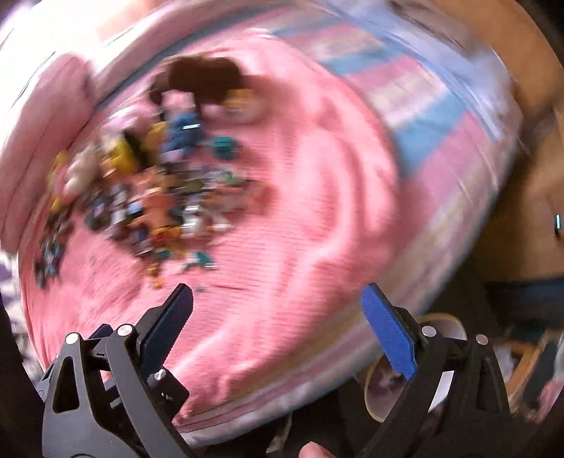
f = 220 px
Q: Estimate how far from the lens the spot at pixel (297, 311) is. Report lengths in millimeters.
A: 235 millimeters.
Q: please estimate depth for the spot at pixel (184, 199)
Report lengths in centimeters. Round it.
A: 31 centimeters.
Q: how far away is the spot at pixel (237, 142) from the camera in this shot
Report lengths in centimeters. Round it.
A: 33 centimeters.
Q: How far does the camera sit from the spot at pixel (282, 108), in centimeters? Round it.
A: 35 centimeters.
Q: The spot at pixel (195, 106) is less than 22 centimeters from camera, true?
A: Nope.
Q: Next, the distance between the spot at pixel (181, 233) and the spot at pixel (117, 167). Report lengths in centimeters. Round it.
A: 22 centimeters.
